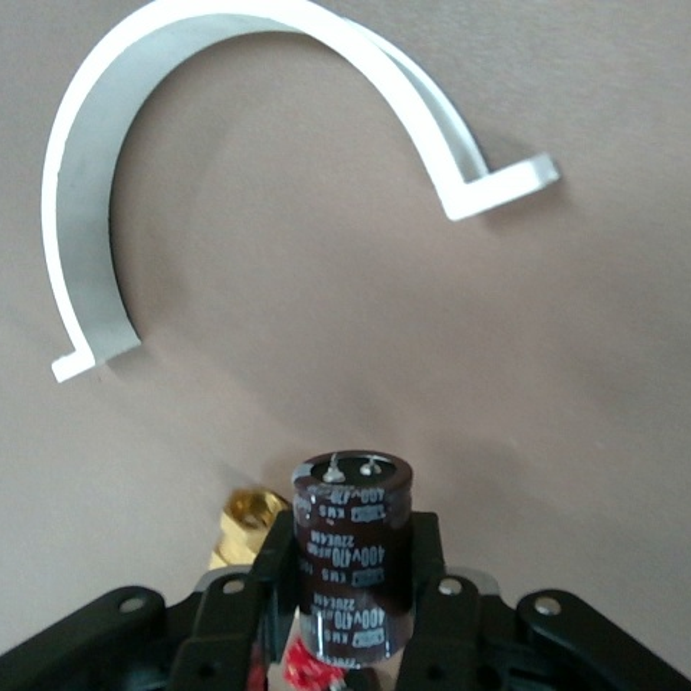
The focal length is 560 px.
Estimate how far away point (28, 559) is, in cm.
31.5
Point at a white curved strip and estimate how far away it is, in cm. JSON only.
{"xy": [95, 159], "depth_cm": 19.8}
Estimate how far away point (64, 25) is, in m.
0.198
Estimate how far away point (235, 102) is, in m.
0.185
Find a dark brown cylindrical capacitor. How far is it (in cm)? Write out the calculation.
Location: (353, 547)
Opposite edges: (298, 559), (411, 559)
Apparent size = 411 - 298 = 113 px
Physical size ≈ 2.8 cm
Distance from the camera = focal length × physical size / apparent size = 560 × 2.8 / 113 = 13.9 cm
